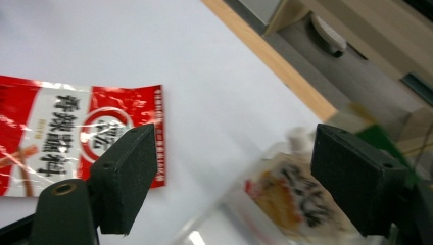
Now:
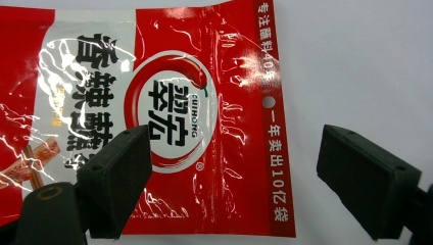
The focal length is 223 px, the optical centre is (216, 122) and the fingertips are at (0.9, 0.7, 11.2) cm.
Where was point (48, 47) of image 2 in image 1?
[37, 99]
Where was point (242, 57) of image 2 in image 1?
[146, 112]
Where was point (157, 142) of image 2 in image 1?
[98, 150]
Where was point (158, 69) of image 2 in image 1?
[102, 115]
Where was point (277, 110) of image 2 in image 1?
[161, 135]
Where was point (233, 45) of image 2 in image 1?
[142, 106]
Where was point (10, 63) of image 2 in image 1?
[11, 105]
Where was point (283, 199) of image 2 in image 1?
[162, 171]
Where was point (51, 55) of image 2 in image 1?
[38, 103]
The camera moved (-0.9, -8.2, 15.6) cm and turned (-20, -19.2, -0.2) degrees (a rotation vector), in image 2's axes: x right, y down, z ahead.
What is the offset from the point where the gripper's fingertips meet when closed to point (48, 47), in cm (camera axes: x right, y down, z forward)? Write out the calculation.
Match in image 1: (37, 99)
Lens distortion: small
Without the rotation = (37, 99) rotated by (20, 19.2, 0.2) degrees = (127, 25)
Disparity in x = 127 - 48 = 79 px
Pixels from centre = 127 - 216 = -89 px
Depth = (focal length * move right - pixels from centre * move ahead) / disparity = (223 * (-0.9) - (-89) * 15.6) / 79 = (-200.7 - (-1388.4)) / 79 = 1187.7 / 79 = 15.0 cm
Right of the camera = (x - centre x) * depth / focal length = (48 - 216) * 15.0 / 223 = -11.3 cm
Down from the camera = (y - centre y) * depth / focal length = (47 - 122) * 15.0 / 223 = -5.0 cm
From the fingertips = (right, down, depth) - fingertips = (-11.3, -5.0, 15.0) - (0.9, 0.7, 11.2) = (-12.2, -5.7, 3.8) cm
Between the fingers? no
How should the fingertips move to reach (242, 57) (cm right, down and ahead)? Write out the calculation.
Match in image 1: (146, 112)
Lens distortion: small
Without the rotation = (146, 112) rotated by (20, 19.2, 0.2) degrees = (221, 31)
Disparity in y = 31 - 57 = -26 px
Pixels from centre = 31 - 122 = -91 px
Depth = (focal length * move down - pixels from centre * move ahead) / disparity = (223 * (-8.2) - (-91) * 15.6) / (-26) = (-1828.6 - (-1419.6)) / (-26) = -409 / (-26) = 15.7 cm
Right of the camera = (x - centre x) * depth / focal length = (242 - 216) * 15.7 / 223 = 1.8 cm
Down from the camera = (y - centre y) * depth / focal length = (57 - 122) * 15.7 / 223 = -4.6 cm
From the fingertips = (right, down, depth) - fingertips = (1.8, -4.6, 15.7) - (0.9, 0.7, 11.2) = (0.9, -5.3, 4.5) cm
Between the fingers? no
